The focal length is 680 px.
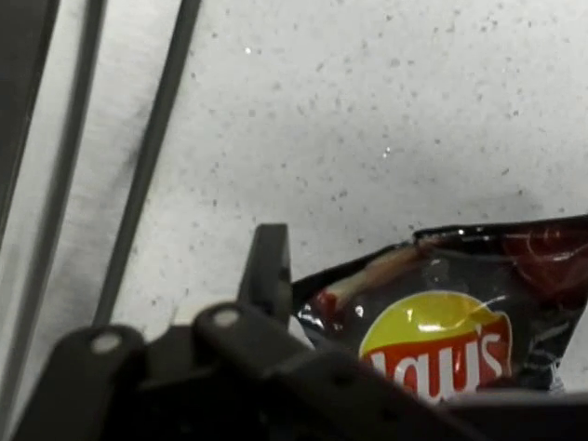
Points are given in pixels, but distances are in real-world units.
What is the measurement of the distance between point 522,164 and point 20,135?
0.651 feet

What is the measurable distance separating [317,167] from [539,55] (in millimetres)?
95

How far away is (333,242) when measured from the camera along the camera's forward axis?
0.280m

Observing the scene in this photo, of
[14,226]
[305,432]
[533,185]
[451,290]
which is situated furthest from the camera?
[14,226]

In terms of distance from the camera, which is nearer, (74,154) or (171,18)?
(171,18)

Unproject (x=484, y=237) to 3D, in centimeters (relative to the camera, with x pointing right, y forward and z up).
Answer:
(6.7, 23.7, -0.6)

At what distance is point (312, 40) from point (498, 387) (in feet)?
0.458

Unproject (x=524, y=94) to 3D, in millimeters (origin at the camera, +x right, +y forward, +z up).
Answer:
(88, 252, 48)

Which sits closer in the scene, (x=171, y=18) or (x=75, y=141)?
(x=171, y=18)

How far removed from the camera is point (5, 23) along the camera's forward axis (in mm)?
377

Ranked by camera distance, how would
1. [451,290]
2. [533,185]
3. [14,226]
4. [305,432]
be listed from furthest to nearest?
[14,226] > [533,185] > [451,290] > [305,432]

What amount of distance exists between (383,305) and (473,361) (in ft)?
0.116

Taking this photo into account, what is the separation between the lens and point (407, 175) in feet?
0.876

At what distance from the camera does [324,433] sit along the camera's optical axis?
0.290 feet

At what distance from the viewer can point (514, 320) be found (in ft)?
0.740

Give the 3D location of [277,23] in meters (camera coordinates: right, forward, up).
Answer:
(-0.006, 0.248, 0.073)

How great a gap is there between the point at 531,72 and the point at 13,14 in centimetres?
27.8

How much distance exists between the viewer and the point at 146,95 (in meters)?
0.258

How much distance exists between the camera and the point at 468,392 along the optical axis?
0.726 ft

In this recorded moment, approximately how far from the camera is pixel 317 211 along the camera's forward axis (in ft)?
0.902

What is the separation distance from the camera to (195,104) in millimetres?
261

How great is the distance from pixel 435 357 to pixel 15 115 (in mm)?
290

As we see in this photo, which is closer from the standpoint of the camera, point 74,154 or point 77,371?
point 77,371
